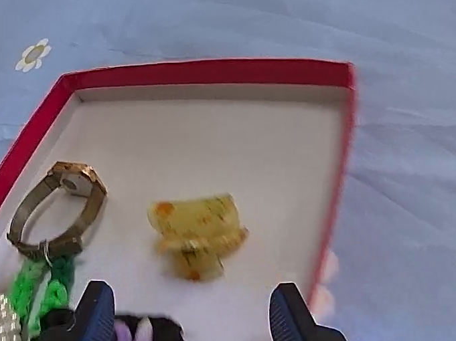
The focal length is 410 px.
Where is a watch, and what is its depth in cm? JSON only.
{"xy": [80, 180], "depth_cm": 23.3}
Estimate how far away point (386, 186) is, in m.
0.177
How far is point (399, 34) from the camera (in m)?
0.217
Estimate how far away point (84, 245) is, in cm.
22.5
